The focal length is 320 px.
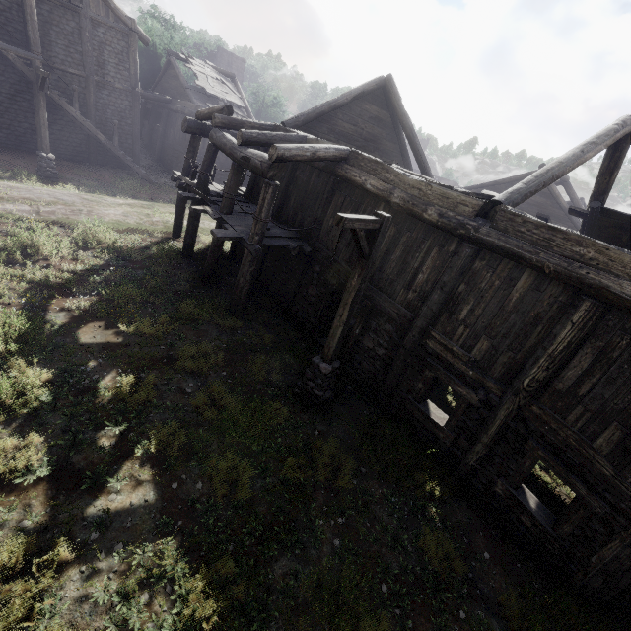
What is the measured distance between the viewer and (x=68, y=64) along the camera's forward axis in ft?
57.7

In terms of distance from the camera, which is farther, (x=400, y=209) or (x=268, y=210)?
(x=268, y=210)

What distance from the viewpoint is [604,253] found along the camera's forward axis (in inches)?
204

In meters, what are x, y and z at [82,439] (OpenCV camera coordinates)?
(-4.11, 2.18, 5.57)

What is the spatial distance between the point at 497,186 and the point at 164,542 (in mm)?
25116

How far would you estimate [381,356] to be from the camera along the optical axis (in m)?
8.61

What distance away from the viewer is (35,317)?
7.77 metres

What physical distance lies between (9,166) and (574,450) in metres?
24.6

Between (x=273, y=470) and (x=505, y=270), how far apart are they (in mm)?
6043

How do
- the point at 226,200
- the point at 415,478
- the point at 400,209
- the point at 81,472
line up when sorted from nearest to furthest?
the point at 81,472 < the point at 415,478 < the point at 400,209 < the point at 226,200

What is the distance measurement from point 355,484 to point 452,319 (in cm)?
408

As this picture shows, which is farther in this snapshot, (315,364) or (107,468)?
(315,364)

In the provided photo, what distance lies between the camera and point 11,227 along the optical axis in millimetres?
10672

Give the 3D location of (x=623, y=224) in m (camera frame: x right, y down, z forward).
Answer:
(10.15, -3.01, 10.40)

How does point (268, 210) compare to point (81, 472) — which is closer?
point (81, 472)

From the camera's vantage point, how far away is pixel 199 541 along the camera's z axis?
4746 millimetres

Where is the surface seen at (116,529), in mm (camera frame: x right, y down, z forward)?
(-2885, 3114, 4582)

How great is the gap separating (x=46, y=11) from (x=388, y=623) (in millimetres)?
27512

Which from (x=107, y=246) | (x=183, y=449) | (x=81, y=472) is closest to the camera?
(x=81, y=472)

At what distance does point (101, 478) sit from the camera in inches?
199

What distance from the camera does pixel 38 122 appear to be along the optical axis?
1491 centimetres

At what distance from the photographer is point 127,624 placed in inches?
150

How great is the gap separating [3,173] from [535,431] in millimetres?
22400
